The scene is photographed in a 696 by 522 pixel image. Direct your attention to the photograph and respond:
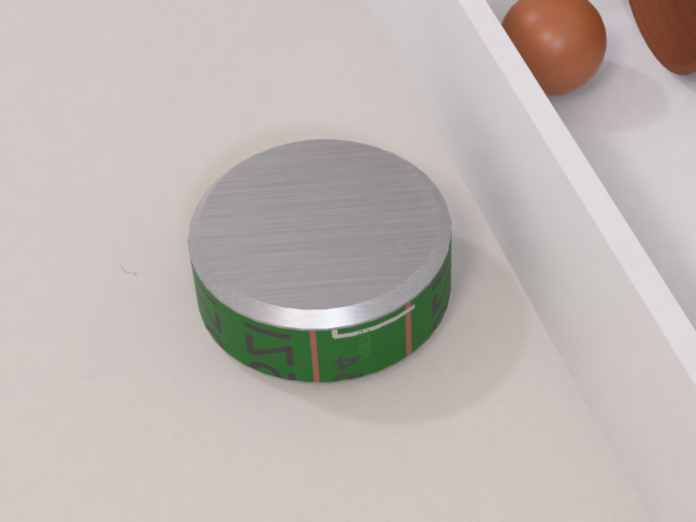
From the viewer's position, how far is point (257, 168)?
1.716 feet

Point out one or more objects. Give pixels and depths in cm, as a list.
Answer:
- can (321,261): 49.3 cm

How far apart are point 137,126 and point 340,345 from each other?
152mm

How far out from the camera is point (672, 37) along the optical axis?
1.981 ft

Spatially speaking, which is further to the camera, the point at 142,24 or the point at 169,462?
the point at 142,24

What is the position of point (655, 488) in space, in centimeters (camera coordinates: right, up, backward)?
(8.8, -6.5, -45.2)

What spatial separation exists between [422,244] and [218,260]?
64mm

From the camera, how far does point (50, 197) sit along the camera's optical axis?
0.568m

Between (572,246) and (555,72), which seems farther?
(555,72)

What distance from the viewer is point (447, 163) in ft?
1.876

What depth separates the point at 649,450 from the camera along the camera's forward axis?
1.472 feet

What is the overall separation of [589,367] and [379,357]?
0.214 ft

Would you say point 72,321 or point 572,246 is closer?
point 572,246

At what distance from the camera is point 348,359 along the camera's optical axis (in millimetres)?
491

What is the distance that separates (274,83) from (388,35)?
0.050m

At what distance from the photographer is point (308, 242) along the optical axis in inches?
19.63

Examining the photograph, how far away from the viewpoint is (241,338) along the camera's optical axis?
0.495 meters

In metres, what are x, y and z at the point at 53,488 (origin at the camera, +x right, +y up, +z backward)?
(-0.090, -0.069, -0.481)
